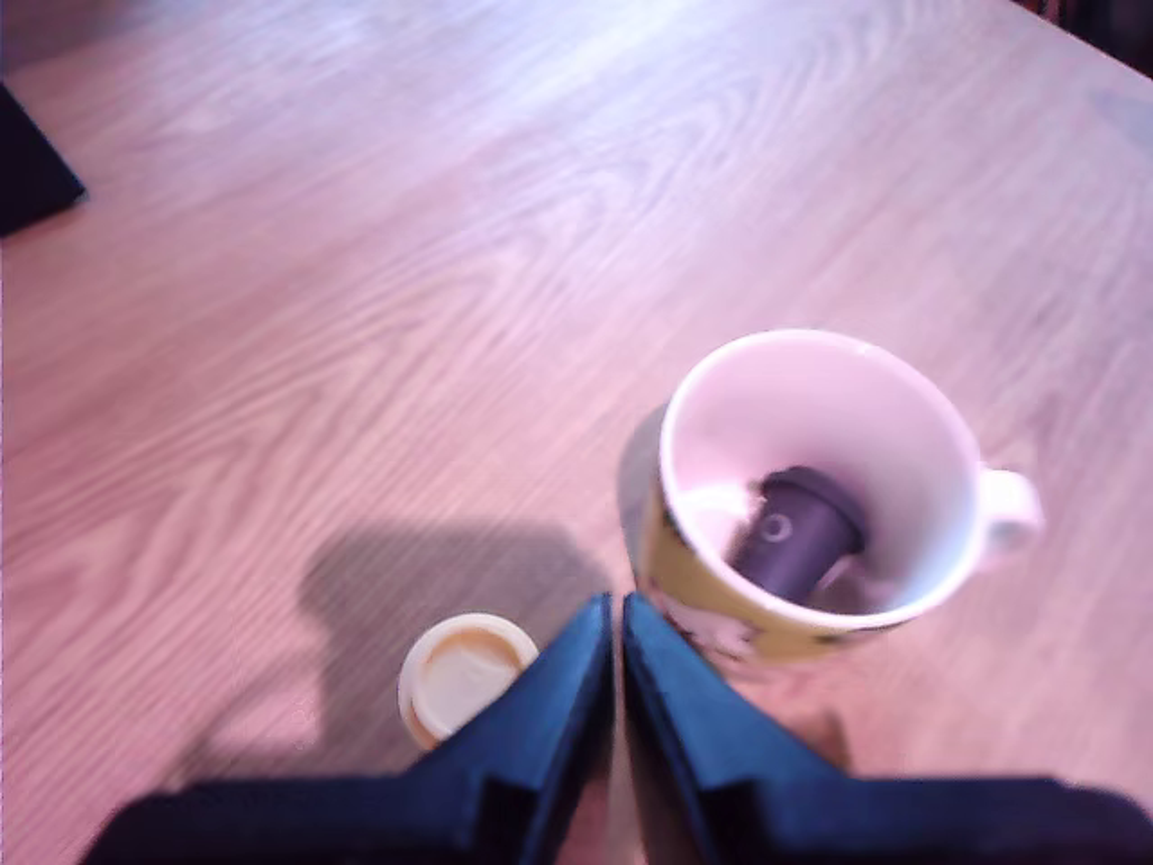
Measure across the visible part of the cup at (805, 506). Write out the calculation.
Actual span ≈ 7.9 cm
Edges: (680, 382), (916, 617)
Apparent span = √((916 - 680)² + (617 - 382)²) = 333 px
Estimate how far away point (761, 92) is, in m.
0.400
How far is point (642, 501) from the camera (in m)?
0.283
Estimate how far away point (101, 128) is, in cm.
34.6
